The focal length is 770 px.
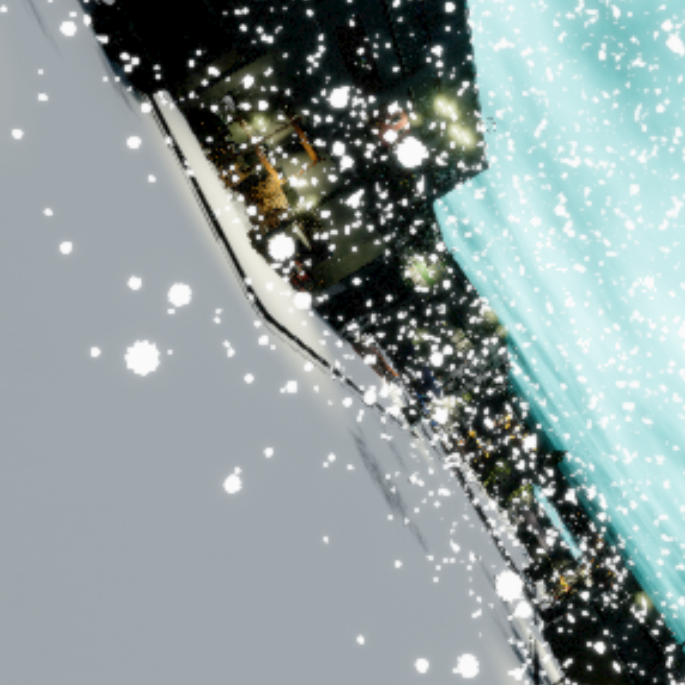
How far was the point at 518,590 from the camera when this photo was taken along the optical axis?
4.89 meters

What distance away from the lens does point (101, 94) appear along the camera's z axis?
68.7 feet

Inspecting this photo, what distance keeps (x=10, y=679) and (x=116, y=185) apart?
12503 millimetres

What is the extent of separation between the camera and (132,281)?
9192 mm

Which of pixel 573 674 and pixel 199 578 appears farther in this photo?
pixel 573 674

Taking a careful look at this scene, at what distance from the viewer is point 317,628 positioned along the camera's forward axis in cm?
1427

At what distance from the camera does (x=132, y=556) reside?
932cm

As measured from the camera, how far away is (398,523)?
1157 inches

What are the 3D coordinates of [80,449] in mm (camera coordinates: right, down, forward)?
(-3024, 1121, 9383)

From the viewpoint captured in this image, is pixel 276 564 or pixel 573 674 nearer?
pixel 276 564

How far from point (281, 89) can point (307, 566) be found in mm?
26061

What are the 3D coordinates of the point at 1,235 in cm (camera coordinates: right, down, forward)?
(-453, -148, 1020)

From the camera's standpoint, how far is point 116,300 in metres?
13.2

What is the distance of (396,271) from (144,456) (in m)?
31.6

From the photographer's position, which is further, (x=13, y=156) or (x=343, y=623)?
(x=343, y=623)

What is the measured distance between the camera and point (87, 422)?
9.89 meters

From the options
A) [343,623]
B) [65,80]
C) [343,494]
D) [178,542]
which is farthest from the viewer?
[343,494]

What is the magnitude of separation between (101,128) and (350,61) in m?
20.6

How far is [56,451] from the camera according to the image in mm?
8840

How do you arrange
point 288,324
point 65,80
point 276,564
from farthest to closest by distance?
point 288,324 → point 65,80 → point 276,564

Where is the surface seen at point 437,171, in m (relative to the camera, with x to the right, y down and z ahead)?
(6.62, -12.22, 52.50)

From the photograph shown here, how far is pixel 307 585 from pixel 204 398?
3.80 meters

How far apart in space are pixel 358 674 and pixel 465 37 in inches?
1324
